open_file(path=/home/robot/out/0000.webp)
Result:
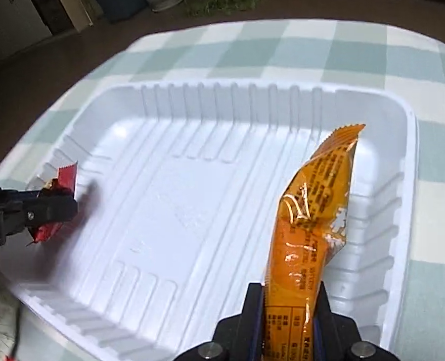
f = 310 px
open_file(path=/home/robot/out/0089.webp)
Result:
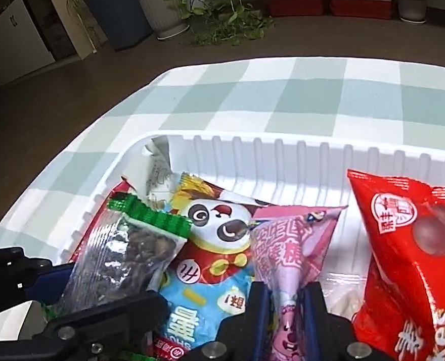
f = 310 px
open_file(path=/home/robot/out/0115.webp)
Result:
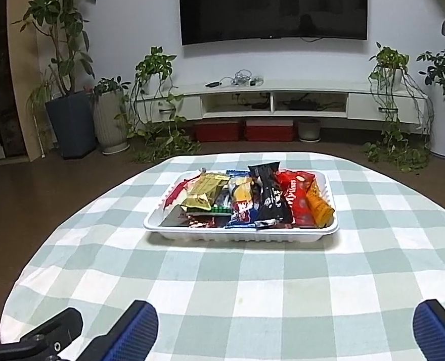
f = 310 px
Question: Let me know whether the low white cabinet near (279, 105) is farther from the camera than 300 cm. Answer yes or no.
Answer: no

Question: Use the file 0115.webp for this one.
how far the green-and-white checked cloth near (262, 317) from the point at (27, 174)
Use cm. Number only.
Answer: 280.8

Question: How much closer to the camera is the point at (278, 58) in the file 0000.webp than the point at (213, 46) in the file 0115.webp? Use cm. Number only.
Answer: 193.7

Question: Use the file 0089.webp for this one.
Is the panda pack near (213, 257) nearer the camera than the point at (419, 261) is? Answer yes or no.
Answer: no

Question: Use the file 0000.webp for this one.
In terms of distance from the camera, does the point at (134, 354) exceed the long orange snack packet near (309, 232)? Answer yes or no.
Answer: yes

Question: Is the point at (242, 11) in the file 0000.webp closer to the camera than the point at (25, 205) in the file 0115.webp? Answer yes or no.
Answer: yes

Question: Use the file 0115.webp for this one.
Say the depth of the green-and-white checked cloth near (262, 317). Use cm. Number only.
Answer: 30.4

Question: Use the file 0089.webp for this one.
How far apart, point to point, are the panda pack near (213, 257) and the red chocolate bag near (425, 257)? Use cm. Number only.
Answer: 9.5

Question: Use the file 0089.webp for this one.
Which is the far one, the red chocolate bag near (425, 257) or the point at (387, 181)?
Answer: point at (387, 181)

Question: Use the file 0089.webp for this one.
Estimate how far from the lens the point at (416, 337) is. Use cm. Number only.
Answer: 7.6

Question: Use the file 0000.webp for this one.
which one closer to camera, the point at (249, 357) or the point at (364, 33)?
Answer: point at (249, 357)

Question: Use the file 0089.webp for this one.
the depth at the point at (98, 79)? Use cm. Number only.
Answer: 195.2

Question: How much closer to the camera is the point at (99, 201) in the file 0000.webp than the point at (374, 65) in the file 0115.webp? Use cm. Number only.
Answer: 170.3

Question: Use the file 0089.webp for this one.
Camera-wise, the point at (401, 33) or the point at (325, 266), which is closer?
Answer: point at (325, 266)

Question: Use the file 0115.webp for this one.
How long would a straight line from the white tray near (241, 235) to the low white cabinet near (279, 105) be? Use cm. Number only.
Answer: 184.5

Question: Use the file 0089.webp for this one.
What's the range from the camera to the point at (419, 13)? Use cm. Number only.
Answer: 123.5

